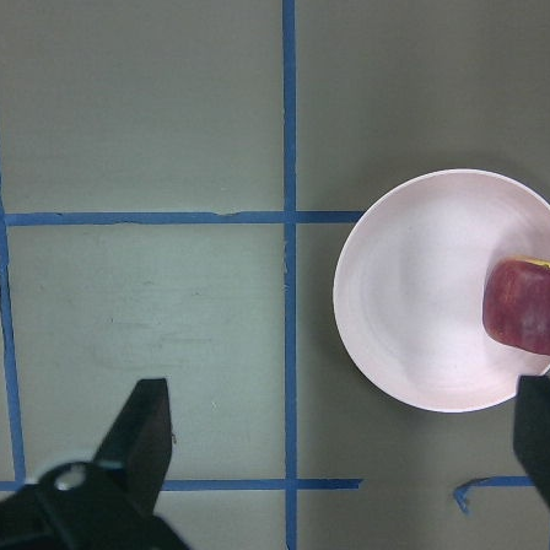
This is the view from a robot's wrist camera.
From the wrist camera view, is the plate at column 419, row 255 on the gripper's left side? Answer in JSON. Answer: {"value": false}
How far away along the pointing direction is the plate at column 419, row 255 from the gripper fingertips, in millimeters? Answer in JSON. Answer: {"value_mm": 313}
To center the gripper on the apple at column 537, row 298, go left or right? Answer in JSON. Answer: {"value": "right"}
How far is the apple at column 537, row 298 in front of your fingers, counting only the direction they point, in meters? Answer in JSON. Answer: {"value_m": 0.25}
